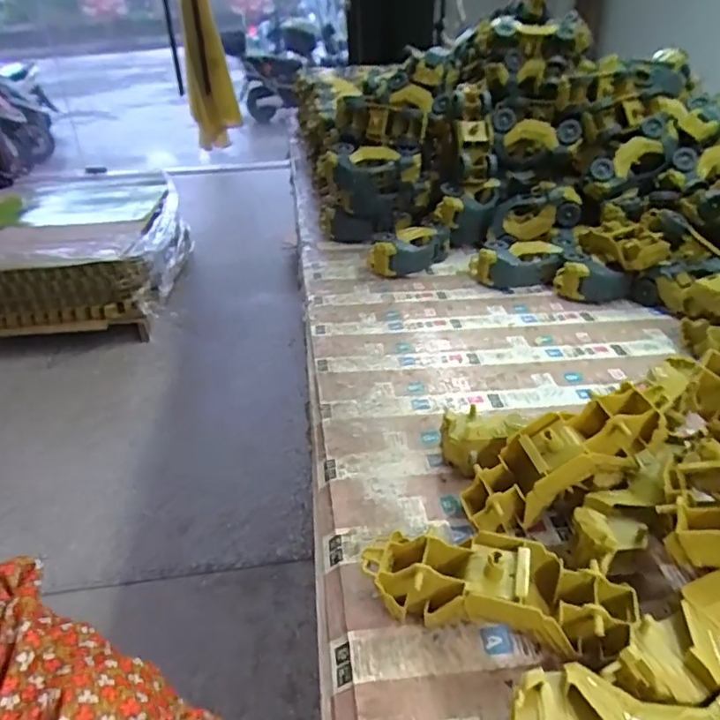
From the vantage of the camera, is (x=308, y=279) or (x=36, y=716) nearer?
(x=36, y=716)

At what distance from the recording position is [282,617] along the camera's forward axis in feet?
4.133

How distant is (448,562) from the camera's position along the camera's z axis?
1.354 ft

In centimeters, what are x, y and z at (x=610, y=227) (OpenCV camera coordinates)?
(39.5, -21.0, 90.9)

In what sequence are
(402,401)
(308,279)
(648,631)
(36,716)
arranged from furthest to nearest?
1. (308,279)
2. (402,401)
3. (648,631)
4. (36,716)

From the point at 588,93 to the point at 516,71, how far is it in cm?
17.1

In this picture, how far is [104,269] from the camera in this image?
7.900ft

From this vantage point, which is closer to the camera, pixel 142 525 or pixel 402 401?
pixel 402 401

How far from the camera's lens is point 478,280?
942 mm

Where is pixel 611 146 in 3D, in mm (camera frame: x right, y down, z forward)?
(437, -370, 999)

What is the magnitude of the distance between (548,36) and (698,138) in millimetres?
359

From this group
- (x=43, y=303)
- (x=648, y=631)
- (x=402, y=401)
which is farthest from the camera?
(x=43, y=303)

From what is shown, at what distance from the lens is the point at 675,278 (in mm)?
816

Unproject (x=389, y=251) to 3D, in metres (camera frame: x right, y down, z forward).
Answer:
(0.049, -0.179, 0.952)

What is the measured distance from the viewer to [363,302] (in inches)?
35.82

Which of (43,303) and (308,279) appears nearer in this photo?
(308,279)

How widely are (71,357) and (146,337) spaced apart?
304mm

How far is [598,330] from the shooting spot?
0.799 m

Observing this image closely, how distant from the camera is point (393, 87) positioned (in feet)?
3.866

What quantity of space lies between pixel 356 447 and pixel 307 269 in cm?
52.4

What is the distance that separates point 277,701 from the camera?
42.90 inches

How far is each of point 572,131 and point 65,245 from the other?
234.5 cm

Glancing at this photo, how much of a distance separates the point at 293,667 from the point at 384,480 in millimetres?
839
